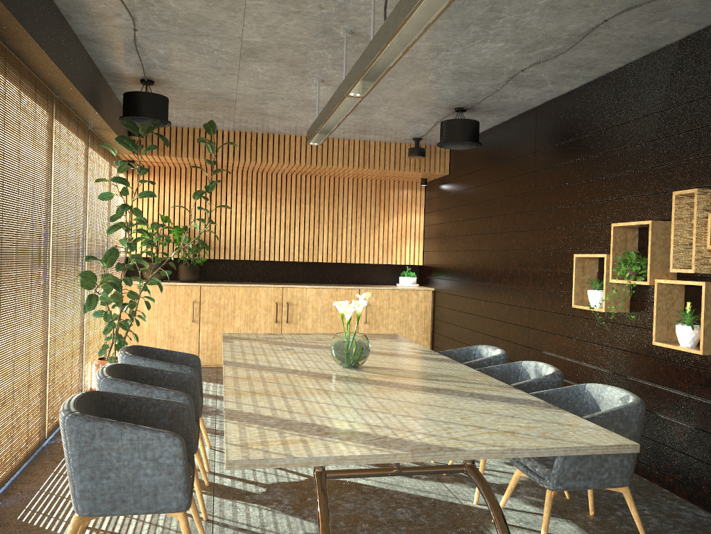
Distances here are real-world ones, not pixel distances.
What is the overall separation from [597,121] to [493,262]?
2.55 m

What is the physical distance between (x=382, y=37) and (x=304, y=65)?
245 cm

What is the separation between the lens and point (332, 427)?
9.43 ft

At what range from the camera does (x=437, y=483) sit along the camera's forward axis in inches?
187

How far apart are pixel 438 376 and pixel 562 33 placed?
2.78m

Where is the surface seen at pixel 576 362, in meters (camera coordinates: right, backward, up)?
(2.16, -6.02, -0.93)

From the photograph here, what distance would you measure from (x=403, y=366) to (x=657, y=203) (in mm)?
2461

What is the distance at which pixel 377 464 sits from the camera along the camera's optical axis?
515 centimetres

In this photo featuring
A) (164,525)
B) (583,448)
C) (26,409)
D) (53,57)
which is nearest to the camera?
(583,448)

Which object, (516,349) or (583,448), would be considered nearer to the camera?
(583,448)

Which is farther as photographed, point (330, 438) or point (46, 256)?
point (46, 256)

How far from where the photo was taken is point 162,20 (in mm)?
4722

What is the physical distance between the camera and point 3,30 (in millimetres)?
3842

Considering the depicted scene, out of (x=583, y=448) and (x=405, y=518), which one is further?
(x=405, y=518)

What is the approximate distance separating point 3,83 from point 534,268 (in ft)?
17.4

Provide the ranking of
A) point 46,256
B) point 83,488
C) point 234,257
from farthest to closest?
point 234,257 → point 46,256 → point 83,488

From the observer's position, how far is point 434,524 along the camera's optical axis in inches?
158

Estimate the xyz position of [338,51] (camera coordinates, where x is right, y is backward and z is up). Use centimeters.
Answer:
(-15, -531, 185)

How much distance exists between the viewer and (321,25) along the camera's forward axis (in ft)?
15.5

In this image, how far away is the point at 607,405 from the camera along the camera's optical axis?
396cm

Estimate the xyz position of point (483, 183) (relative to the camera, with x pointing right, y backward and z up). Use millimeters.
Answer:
(1723, -8280, 1116)

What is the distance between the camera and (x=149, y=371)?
4.44m

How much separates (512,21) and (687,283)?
7.39 ft
